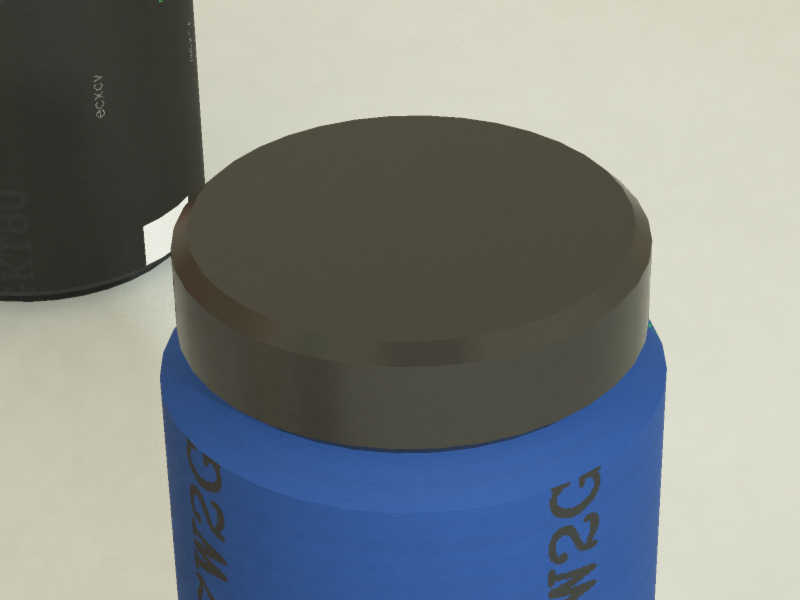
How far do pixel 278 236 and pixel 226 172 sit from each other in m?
0.017

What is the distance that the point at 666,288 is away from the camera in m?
0.528

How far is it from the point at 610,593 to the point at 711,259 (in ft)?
0.836

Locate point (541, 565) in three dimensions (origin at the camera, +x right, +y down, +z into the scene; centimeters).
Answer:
(1.6, 3.1, 28.0)

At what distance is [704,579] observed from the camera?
442mm

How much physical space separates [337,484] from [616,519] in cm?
3.5

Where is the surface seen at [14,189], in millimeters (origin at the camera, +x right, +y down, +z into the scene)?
(-81, -23, 507)

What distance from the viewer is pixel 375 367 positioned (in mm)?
264

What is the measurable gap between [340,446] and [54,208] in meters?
0.250

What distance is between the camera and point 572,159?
0.299m

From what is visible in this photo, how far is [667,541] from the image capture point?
45.2 centimetres

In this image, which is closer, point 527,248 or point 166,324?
point 527,248

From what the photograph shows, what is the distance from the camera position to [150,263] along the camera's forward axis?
0.530 m

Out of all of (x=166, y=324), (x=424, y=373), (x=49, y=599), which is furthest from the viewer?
(x=166, y=324)

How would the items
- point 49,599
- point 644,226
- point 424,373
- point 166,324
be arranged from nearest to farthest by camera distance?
point 424,373
point 644,226
point 49,599
point 166,324

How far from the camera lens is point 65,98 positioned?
49.9cm

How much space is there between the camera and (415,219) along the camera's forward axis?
0.287m

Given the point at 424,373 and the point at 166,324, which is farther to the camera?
the point at 166,324

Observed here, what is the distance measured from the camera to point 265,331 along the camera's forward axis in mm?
268

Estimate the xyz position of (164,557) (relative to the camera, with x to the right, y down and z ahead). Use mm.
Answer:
(-44, 48, 450)

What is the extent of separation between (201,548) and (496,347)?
5.0 centimetres

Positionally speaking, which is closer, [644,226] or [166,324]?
[644,226]

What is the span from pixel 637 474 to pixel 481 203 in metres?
0.037
